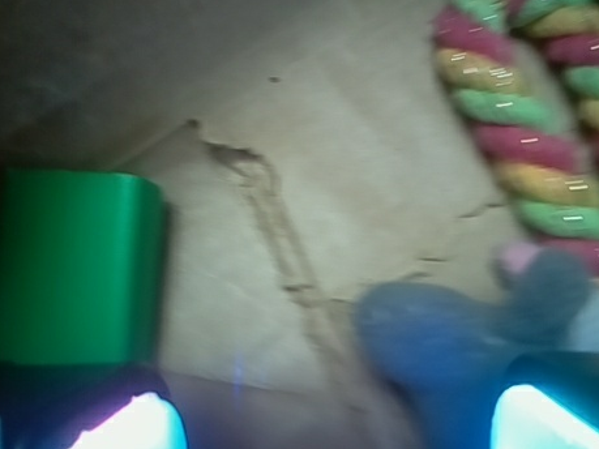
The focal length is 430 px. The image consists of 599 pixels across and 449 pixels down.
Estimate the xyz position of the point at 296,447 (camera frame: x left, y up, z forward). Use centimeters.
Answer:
(0.1, -5.0, 9.4)

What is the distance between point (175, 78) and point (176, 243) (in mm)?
43

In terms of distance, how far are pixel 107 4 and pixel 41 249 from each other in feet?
0.196

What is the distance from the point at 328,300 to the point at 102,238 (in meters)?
0.051

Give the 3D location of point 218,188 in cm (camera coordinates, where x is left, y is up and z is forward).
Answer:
(2.0, 0.9, 10.8)

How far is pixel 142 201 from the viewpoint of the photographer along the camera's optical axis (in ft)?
0.302

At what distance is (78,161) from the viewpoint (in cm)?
10.8

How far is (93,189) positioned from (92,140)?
0.082ft

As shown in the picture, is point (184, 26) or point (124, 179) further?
point (184, 26)

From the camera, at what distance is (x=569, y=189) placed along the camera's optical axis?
0.098m

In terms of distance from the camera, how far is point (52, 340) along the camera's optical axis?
8.5 cm

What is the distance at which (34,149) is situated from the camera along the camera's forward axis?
0.106 metres

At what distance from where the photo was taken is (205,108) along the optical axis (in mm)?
113

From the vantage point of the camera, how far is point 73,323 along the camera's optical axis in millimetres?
86

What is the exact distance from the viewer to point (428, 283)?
10.4cm

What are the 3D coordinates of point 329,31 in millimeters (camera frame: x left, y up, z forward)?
(-8, 53, 119)

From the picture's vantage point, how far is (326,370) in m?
0.098

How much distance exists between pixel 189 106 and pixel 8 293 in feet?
0.198

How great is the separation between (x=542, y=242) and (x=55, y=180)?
0.372 feet

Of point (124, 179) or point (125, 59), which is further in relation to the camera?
point (125, 59)

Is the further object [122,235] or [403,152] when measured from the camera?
[403,152]
